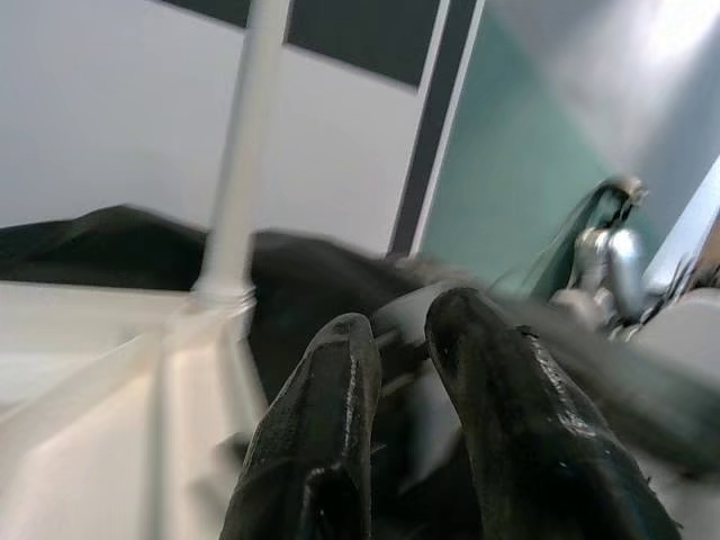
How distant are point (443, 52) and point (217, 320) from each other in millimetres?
589

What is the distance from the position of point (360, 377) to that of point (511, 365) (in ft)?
0.078

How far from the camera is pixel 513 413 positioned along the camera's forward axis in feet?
0.211

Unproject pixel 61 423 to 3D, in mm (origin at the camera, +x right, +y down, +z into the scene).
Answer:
(-176, 88, 263)

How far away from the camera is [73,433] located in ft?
0.851

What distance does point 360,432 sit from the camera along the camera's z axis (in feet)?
0.221

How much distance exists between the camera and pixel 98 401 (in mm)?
285

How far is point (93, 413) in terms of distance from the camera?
0.903ft

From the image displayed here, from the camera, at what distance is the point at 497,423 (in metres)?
0.066

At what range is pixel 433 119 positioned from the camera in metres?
0.784

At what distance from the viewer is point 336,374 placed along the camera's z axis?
72mm

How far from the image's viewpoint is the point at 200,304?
0.375 m

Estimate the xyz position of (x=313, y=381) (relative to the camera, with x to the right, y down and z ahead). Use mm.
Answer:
(-8, 17, 70)

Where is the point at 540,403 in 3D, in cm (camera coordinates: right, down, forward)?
(2.4, 1.8, 6.4)

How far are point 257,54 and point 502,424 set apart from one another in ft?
1.152

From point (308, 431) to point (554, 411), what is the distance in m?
0.034
